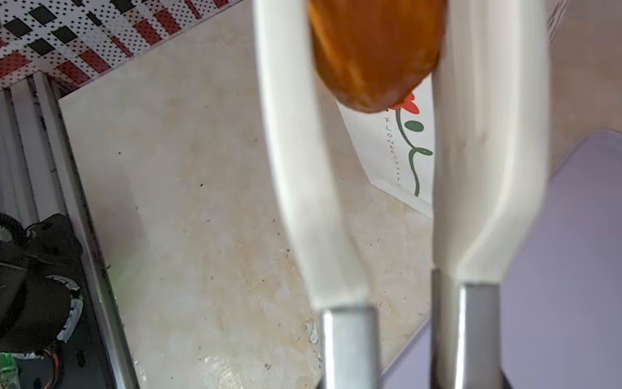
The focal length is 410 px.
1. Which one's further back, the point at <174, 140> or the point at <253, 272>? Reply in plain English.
The point at <174, 140> is the more distant one.
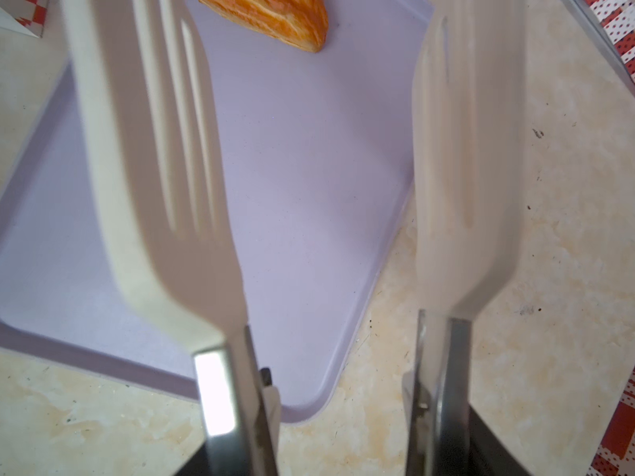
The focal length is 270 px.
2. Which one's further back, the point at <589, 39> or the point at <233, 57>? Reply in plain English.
The point at <589, 39> is the more distant one.
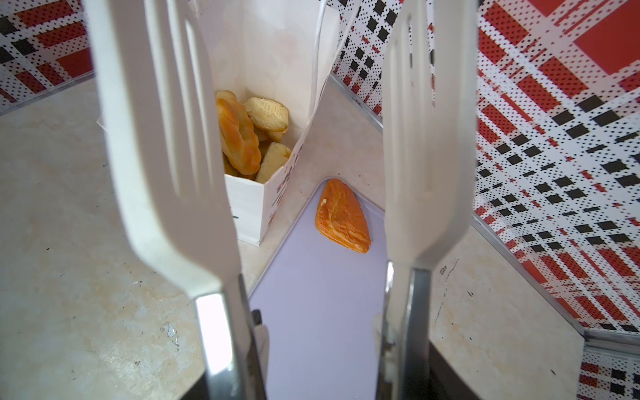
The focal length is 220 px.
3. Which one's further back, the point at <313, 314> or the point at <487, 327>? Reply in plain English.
The point at <487, 327> is the more distant one.
